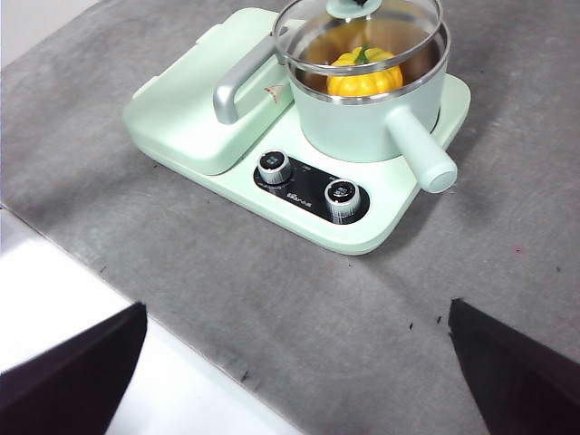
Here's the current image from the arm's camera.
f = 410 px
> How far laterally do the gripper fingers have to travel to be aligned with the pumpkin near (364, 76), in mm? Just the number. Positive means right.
68
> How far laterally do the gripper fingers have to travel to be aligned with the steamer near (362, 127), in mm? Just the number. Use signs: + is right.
61
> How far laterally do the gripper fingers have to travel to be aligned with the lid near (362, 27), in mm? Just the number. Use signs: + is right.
66
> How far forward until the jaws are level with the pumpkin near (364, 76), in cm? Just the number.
33.4
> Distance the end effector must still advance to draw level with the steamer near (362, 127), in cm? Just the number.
28.4
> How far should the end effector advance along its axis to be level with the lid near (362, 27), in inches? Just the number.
13.9
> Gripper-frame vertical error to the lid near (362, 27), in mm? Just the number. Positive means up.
100
